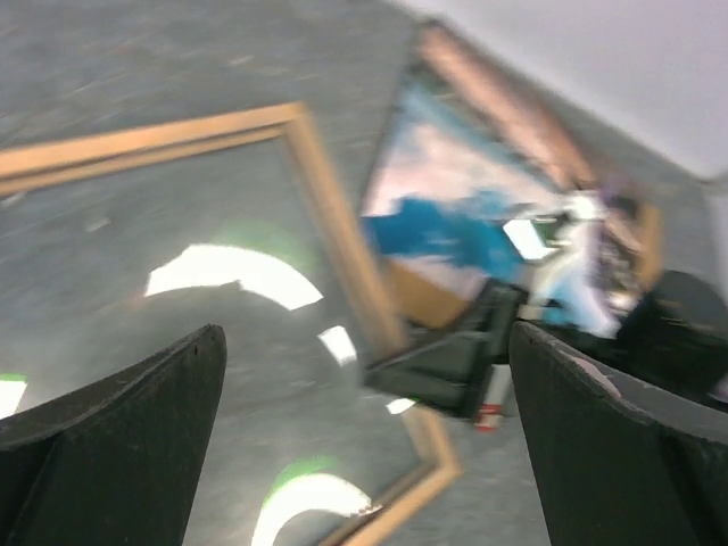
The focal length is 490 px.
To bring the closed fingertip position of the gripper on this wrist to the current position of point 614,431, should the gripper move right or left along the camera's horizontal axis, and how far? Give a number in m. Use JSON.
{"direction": "right", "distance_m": 0.043}

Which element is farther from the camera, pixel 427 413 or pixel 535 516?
pixel 535 516

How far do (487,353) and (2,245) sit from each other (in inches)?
12.39

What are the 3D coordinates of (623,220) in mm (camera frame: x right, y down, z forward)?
(348, -71, 650)

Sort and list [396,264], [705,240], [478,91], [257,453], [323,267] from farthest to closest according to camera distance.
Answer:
[705,240]
[478,91]
[396,264]
[323,267]
[257,453]

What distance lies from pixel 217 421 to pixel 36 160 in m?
0.204

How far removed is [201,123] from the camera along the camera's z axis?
0.374 m

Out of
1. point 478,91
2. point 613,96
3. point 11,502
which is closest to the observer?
point 11,502

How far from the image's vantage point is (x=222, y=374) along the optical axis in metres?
0.146

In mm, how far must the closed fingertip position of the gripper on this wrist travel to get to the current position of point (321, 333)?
247

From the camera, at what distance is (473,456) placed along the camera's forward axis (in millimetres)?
438

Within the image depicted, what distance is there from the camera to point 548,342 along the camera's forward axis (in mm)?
121

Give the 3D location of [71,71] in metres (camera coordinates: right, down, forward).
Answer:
(-0.203, -0.140, 0.342)

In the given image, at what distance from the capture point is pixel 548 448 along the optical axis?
0.116 m

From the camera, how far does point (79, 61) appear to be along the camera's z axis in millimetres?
346

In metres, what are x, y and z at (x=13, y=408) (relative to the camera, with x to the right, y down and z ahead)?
(-0.201, 0.078, 0.282)

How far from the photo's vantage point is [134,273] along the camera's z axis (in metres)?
0.332

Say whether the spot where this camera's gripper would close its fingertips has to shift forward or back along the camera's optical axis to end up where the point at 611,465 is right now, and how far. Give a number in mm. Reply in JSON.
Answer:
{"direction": "back", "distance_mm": 64}

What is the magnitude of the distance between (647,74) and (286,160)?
1.669 ft

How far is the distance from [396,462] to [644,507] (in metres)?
0.344

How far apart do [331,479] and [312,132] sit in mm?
287

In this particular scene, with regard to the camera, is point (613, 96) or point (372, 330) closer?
point (372, 330)

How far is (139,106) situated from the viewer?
0.361m

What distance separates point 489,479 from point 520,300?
199 millimetres

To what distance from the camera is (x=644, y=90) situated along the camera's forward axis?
652 millimetres

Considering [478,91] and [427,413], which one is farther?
[478,91]

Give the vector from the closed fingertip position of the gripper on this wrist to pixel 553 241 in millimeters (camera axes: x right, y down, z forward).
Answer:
(129, -40, 183)
